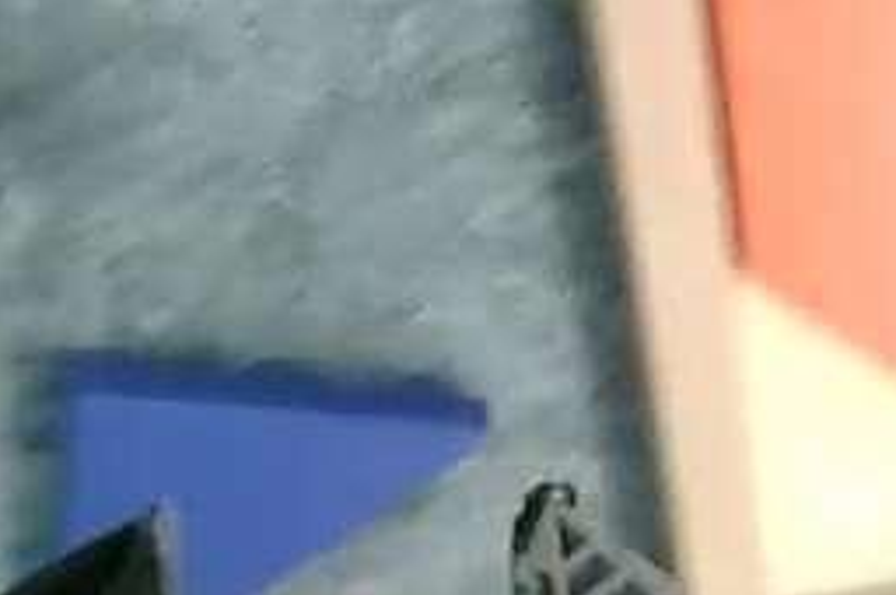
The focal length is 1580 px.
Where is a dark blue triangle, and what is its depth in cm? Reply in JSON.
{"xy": [274, 463], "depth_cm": 17.4}
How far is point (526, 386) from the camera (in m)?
0.179
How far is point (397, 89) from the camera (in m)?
0.164
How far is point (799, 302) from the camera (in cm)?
16.7
